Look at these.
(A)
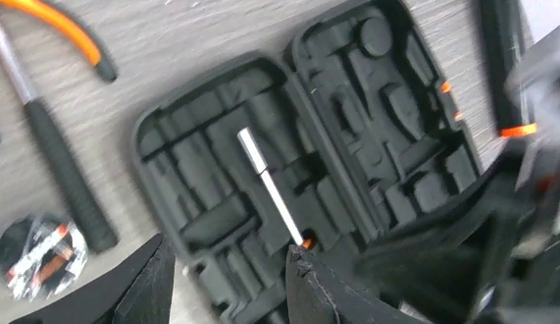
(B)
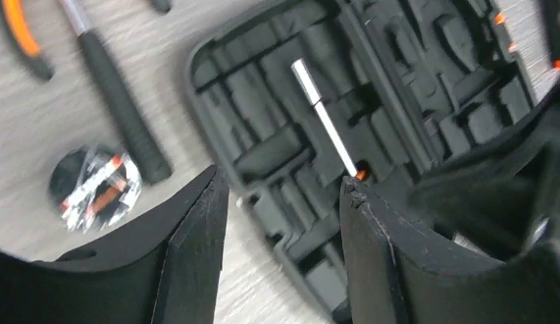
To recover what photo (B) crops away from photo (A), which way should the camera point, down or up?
Up.
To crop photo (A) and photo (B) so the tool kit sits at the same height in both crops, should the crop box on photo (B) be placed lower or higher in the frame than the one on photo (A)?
Higher.
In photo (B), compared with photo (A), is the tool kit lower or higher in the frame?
Higher.
